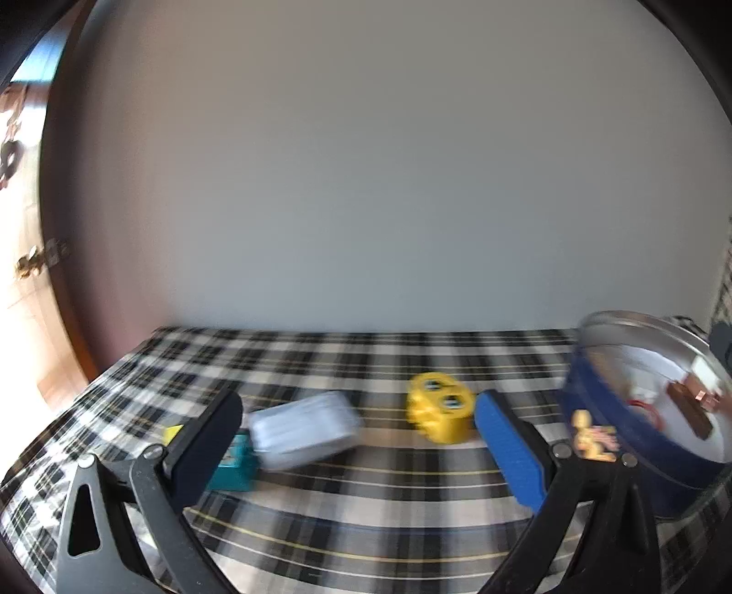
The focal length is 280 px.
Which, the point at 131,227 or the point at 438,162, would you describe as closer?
the point at 438,162

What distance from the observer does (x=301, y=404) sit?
0.221 metres

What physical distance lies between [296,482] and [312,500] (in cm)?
2.0

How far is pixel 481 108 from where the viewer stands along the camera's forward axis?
0.833 ft

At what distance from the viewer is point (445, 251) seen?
0.335 meters

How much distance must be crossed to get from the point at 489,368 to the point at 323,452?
8.00 inches

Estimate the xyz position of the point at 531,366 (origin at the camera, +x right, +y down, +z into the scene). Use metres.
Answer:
(0.202, 0.063, 0.275)

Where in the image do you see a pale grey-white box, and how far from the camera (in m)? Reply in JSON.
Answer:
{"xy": [304, 427], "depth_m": 0.197}

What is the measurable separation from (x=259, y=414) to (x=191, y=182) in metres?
0.355

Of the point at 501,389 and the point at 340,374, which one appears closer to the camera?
the point at 501,389

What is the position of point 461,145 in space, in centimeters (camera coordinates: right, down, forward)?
(12.7, -20.3, 28.1)

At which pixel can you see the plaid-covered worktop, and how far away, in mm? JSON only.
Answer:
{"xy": [366, 503], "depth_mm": 154}

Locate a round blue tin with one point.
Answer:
[641,411]

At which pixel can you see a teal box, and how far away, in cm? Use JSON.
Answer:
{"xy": [234, 466], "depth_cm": 15.0}

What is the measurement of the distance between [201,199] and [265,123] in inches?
5.82

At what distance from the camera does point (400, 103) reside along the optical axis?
269mm

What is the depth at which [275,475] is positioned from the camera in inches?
6.93

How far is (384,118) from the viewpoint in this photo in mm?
280

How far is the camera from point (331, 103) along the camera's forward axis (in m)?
0.279

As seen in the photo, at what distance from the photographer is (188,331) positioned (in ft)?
1.352

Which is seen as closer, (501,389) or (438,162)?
(501,389)
